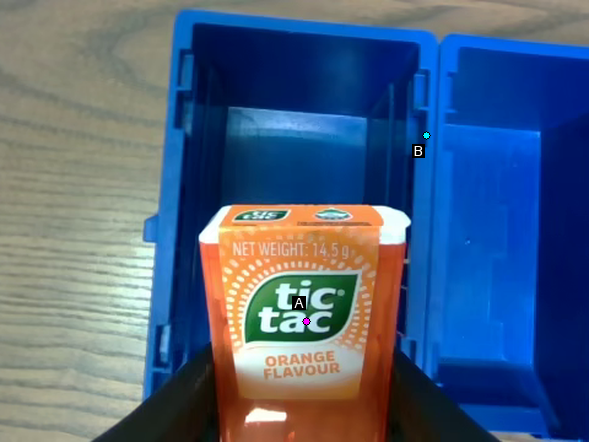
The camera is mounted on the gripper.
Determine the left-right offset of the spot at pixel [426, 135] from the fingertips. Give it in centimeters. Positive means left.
-4
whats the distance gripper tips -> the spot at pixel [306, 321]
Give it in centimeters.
3
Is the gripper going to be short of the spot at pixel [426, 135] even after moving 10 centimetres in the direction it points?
No
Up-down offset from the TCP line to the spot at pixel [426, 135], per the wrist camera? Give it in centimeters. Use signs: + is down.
-4
